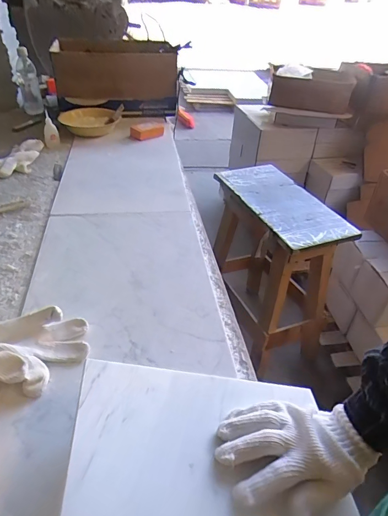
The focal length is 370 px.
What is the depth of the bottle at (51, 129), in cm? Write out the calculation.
Edges: (46, 109), (52, 148)
True size ≈ 11.4 cm
Apparent size = √((52 − 46)² + (148 − 109)²) = 39 px
Distance = focal length × true size / apparent size = 370 × 11.4 / 39 = 108.2 cm
